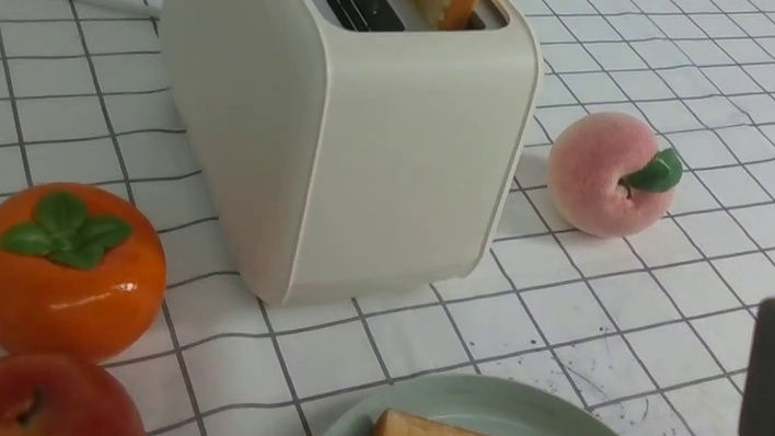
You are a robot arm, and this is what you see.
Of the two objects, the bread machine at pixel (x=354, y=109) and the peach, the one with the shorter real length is the peach.
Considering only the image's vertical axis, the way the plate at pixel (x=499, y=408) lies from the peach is down.
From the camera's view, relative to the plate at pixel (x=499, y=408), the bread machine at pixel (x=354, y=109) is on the left.
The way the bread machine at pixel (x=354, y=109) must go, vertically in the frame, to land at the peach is down.
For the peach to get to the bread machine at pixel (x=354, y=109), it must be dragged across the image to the left.
